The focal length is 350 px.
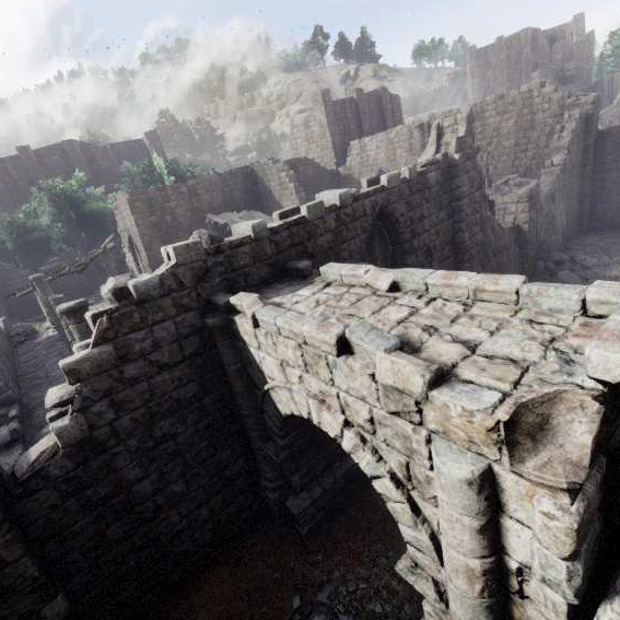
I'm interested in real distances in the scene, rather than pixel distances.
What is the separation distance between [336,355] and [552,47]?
9304 cm

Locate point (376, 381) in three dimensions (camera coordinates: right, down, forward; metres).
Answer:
(0.65, 0.70, 3.48)

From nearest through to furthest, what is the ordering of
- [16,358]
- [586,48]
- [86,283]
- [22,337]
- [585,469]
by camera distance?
1. [585,469]
2. [16,358]
3. [22,337]
4. [86,283]
5. [586,48]

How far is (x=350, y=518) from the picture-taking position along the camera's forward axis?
24.2 feet

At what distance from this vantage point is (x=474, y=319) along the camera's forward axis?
389cm

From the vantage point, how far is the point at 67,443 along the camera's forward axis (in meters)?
5.09

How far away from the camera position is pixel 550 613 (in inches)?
117

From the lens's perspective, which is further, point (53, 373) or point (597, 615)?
point (53, 373)

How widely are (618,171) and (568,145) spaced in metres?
5.10

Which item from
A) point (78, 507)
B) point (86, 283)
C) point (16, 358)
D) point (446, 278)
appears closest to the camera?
point (446, 278)

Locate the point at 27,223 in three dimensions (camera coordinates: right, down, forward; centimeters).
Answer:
(-2473, -759, 2991)

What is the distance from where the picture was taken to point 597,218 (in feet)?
73.3

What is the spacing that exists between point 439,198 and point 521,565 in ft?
33.3

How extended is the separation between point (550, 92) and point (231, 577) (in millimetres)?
27440

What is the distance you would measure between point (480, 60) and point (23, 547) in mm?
92883

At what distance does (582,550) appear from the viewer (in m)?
2.61

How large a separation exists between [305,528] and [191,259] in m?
5.76

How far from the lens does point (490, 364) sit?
3110 mm

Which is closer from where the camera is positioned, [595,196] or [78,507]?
[78,507]

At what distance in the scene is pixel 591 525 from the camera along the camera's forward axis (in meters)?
2.74

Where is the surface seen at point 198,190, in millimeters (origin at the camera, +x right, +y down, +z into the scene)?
(-8338, -8910, 25789)

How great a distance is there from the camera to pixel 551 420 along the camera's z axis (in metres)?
2.63

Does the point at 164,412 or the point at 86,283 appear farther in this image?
the point at 86,283
